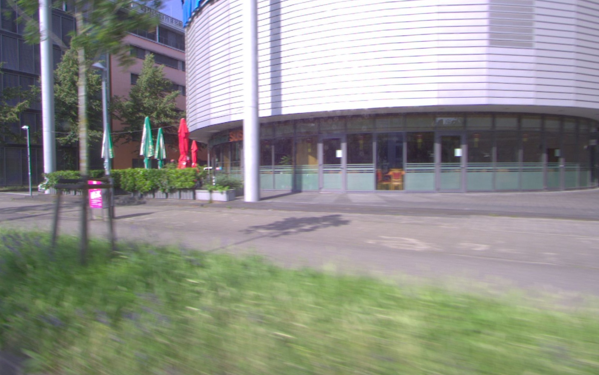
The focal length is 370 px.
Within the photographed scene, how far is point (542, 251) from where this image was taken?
6.20 metres

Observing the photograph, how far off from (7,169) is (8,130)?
5826 millimetres

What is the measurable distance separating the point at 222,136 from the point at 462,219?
48.9ft

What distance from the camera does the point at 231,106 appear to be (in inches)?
691

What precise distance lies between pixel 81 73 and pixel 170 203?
1159 centimetres

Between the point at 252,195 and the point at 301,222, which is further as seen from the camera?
the point at 252,195

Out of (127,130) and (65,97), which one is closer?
(65,97)

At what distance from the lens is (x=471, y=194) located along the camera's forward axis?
601 inches

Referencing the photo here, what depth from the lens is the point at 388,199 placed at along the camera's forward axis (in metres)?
13.8

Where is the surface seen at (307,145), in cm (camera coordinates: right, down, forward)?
(37, -191, 1759)

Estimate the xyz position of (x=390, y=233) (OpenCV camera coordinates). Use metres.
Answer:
(1.95, 0.95, 8.03)

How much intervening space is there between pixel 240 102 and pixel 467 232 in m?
12.2

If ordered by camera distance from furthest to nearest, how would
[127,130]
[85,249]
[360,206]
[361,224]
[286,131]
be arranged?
[127,130] > [286,131] > [360,206] > [361,224] > [85,249]

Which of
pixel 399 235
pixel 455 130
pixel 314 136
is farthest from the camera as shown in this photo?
pixel 314 136

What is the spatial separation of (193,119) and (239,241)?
1544 centimetres

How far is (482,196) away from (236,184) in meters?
10.2

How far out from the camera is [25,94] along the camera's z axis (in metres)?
34.1

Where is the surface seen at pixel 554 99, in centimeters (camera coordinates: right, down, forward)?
(975, -324, 1423)

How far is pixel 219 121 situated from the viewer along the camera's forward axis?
18295 mm

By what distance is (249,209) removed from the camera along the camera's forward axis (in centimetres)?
1325

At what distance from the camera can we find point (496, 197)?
46.3 ft

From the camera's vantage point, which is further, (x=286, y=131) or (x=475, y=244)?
(x=286, y=131)

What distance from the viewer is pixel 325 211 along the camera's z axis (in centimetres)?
1189
